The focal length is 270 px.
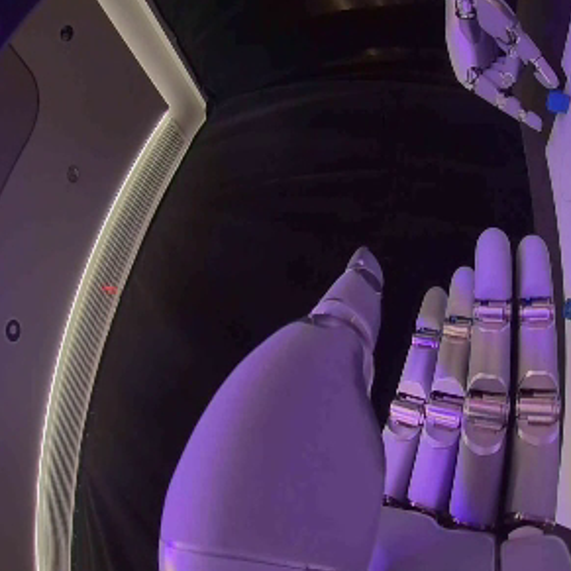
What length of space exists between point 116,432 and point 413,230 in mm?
1135

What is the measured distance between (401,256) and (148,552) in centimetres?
106.2

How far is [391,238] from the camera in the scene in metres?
0.63

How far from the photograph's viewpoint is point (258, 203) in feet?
2.87

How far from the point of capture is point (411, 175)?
2.210 feet

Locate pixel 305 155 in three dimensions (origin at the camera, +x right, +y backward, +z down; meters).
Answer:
(0.052, -0.862, -0.341)

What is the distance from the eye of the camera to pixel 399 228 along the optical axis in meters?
0.63

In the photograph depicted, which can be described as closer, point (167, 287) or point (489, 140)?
point (489, 140)

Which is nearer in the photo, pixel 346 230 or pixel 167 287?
pixel 346 230

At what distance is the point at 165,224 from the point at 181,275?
0.27 m

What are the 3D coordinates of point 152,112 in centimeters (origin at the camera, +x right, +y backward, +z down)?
(-65.7, -116.5, -66.8)

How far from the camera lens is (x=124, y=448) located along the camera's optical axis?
83.2 centimetres

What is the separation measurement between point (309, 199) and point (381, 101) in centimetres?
39.8

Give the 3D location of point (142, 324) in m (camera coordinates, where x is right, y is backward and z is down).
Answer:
(-0.548, -0.965, 0.096)

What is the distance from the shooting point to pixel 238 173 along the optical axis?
98.0 cm

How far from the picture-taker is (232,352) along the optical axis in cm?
72.9

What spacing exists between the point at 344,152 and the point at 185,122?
86.1 cm

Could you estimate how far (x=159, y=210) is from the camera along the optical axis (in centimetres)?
115.9

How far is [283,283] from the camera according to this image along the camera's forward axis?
2.376 ft

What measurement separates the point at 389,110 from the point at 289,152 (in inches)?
13.72
